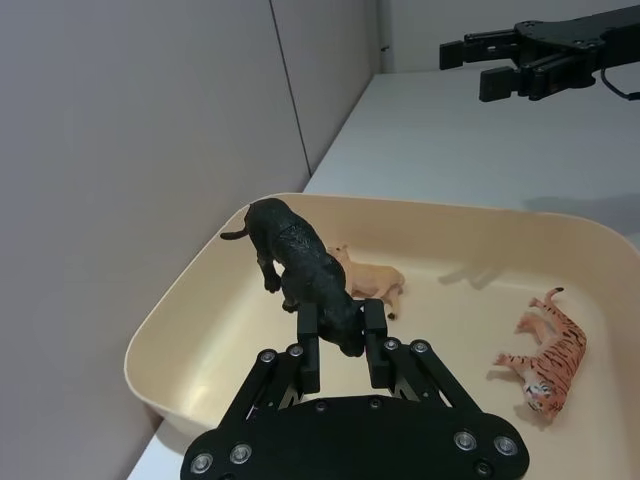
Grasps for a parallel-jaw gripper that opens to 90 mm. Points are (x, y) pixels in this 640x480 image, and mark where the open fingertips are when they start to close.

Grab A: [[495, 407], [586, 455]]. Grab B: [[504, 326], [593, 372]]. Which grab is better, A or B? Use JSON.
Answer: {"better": "B", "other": "off_balance"}

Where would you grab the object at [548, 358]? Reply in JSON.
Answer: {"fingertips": [[499, 330], [595, 371]]}

